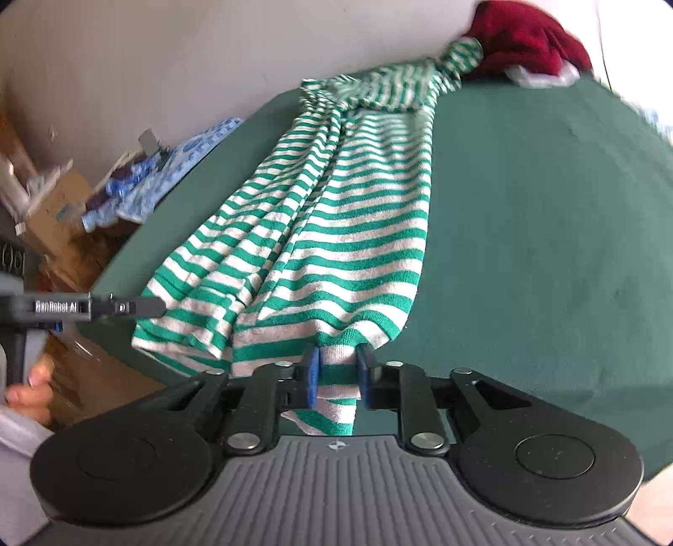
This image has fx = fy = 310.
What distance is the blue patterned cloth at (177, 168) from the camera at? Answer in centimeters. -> The camera is 67.4 cm from the blue patterned cloth at (177, 168).
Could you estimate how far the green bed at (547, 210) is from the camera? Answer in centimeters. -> It's roughly 18.1 cm from the lens.
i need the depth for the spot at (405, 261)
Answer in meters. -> Its depth is about 0.195 m.
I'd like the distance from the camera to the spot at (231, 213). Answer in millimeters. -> It's 324 mm away.
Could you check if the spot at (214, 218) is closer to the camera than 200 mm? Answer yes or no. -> no
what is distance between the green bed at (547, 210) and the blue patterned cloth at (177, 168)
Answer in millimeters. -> Just about 784 mm.
